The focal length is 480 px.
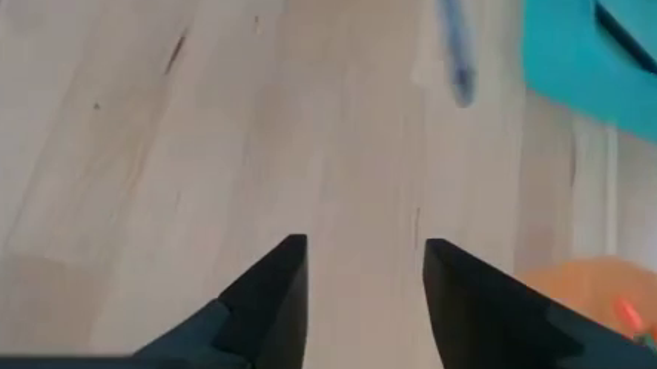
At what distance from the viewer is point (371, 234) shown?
0.280 m

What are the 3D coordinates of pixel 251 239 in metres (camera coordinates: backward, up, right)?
(-0.252, -0.029, -0.040)

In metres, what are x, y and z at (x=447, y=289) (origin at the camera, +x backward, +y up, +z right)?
(-0.091, -0.020, 0.022)

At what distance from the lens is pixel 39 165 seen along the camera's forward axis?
219 mm

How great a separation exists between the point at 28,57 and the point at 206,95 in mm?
87

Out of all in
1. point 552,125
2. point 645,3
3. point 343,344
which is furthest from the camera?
point 645,3

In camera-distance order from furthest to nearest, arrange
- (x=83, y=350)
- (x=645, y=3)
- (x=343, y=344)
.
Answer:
(x=645, y=3) > (x=343, y=344) > (x=83, y=350)

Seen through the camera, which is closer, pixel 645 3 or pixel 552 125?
pixel 552 125

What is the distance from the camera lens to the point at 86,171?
227 millimetres

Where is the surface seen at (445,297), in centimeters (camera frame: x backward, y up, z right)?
(-9.2, -2.1, 2.2)

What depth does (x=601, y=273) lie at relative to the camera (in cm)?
33.6

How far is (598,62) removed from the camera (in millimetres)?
307

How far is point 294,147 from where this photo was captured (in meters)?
0.273

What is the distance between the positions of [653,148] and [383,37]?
254 millimetres

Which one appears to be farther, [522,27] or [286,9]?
[522,27]

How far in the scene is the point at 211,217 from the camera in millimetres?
246

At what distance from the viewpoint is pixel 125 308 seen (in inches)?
8.68

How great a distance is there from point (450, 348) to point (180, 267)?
173 millimetres

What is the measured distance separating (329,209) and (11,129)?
16.3cm

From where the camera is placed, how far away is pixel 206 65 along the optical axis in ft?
0.863

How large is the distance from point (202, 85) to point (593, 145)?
295 mm

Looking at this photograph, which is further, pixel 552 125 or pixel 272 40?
pixel 552 125

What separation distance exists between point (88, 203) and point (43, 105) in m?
0.052
